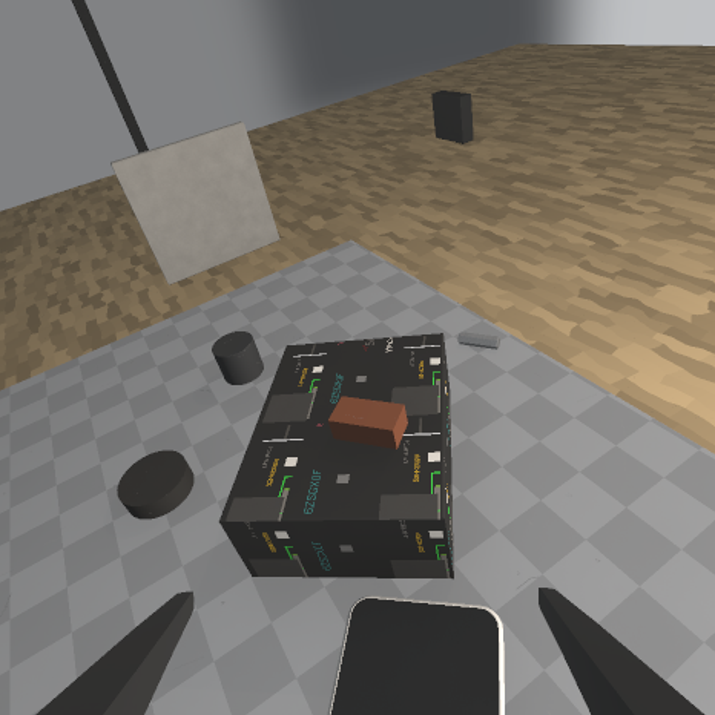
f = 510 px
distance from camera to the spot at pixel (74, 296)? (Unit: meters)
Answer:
2.43 m.
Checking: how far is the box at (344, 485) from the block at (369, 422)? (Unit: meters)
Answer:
0.03 m.
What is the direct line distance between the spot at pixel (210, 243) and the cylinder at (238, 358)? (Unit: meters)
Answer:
2.09 m.
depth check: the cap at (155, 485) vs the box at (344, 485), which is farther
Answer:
The cap.
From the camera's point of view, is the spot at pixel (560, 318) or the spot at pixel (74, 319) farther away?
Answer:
The spot at pixel (74, 319).
